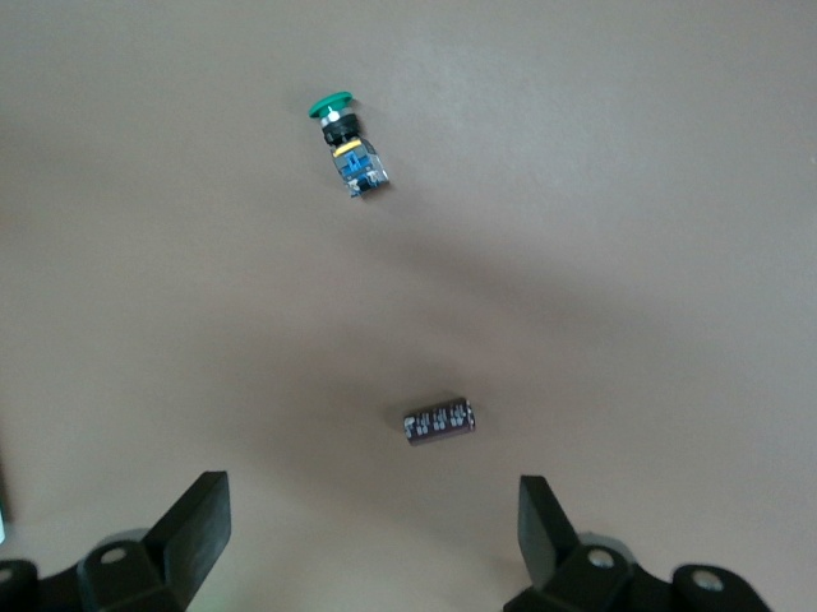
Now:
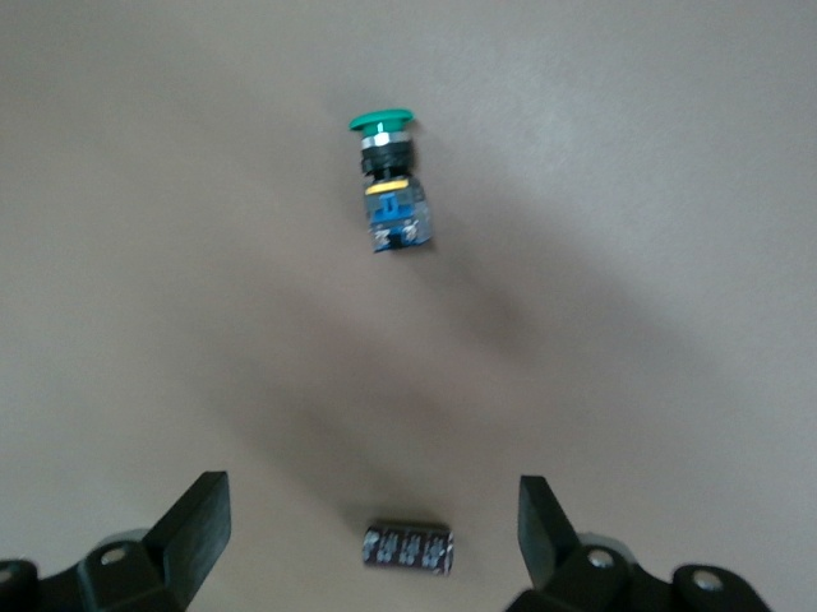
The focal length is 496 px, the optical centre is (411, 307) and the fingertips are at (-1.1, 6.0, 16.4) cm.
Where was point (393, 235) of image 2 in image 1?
[361, 180]
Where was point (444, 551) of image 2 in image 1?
[466, 413]
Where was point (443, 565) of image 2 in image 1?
[468, 422]
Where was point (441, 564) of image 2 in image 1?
[466, 421]
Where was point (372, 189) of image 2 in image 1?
[337, 152]
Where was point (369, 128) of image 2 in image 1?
[323, 111]
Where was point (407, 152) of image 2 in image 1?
[354, 121]
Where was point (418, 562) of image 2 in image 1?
[448, 425]
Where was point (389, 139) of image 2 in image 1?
[339, 115]
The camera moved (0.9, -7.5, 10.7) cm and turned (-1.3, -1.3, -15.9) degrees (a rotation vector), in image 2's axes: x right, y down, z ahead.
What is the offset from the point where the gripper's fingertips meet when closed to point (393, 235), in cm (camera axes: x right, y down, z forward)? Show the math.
Same point in image 1: (361, 180)
Lens distortion: small
Corrected for the turn = (361, 180) rotated by (1.3, 1.3, 15.9) degrees = (410, 161)
Shift in y = 161 - 235 = -74 px
Pixels from centre = 161 - 307 = -146 px
Depth = (focal length * move down - pixels from centre * move ahead) / shift = (496 * (-7.5) - (-146) * 10.7) / (-74) = (-3720 - (-1562.2)) / (-74) = -2157.8 / (-74) = 29.2 cm
Right of the camera = (x - centre x) * depth / focal length = (393 - 411) * 29.2 / 496 = -1.1 cm
Down from the camera = (y - centre y) * depth / focal length = (235 - 307) * 29.2 / 496 = -4.2 cm
From the fingertips = (right, down, depth) - fingertips = (-1.1, -4.2, 29.2) - (-1.1, 6.0, 16.4) = (0.0, -10.2, 12.8) cm
Would the fingertips close on that exact spot? no
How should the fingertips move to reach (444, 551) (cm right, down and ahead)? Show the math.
Same point in image 1: (466, 413)
Lens distortion: small
Corrected for the turn = (466, 413) rotated by (1.3, 1.3, 15.9) degrees = (447, 414)
Shift in y = 414 - 551 = -137 px
Pixels from centre = 414 - 307 = 107 px
Depth = (focal length * move down - pixels from centre * move ahead) / shift = (496 * (-7.5) - 107 * 10.7) / (-137) = (-3720 - 1144.9) / (-137) = -4864.9 / (-137) = 35.5 cm
Right of the camera = (x - centre x) * depth / focal length = (444 - 411) * 35.5 / 496 = 2.4 cm
Down from the camera = (y - centre y) * depth / focal length = (551 - 307) * 35.5 / 496 = 17.5 cm
From the fingertips = (right, down, depth) - fingertips = (2.4, 17.5, 35.5) - (-1.1, 6.0, 16.4) = (3.5, 11.5, 19.1) cm
Would the fingertips close on that exact spot? no
